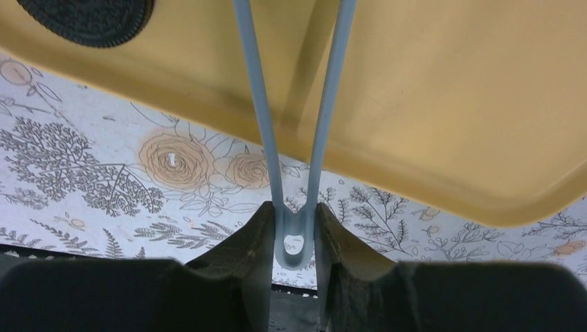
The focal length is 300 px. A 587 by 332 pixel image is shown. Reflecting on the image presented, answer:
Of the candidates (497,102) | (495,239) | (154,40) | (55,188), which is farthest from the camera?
(495,239)

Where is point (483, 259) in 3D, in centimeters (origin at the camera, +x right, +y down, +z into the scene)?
(14.7, 7.1, 23.4)

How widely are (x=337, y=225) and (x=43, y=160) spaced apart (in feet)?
0.54

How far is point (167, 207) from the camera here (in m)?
0.19

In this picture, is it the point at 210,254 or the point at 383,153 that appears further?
the point at 383,153

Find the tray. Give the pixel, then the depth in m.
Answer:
[450, 104], 0.143 m

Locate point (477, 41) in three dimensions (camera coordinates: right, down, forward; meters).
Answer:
(0.076, -0.054, 0.124)

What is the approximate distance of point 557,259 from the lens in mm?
238

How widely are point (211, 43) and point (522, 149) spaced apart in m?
0.17

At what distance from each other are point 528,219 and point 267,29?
19.0cm

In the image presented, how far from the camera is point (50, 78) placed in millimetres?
132

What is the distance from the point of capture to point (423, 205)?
0.634 feet

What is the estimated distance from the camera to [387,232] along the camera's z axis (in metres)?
0.21

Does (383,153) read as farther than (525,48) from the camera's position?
Yes

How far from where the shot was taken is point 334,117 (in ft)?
0.48

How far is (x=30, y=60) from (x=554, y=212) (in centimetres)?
27.3

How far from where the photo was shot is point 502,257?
0.23 meters

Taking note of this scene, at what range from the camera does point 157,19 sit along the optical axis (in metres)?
0.12
